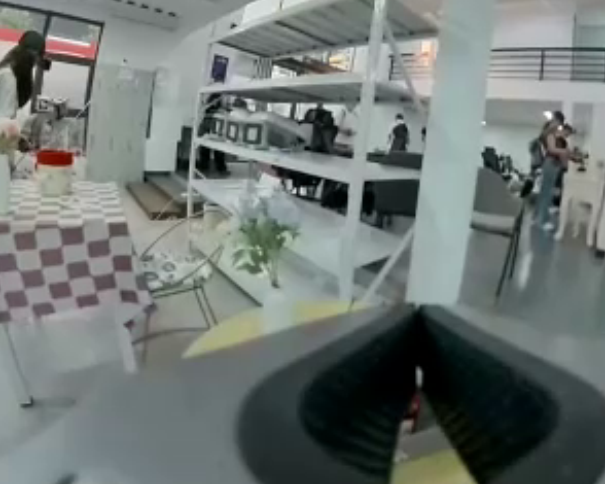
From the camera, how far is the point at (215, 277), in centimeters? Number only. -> 258.0
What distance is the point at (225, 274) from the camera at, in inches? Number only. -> 102.0
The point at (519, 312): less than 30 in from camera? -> Nope.
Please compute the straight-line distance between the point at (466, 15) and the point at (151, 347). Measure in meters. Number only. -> 2.414
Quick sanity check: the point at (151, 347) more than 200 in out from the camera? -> Nope.
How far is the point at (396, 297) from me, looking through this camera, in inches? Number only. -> 75.7
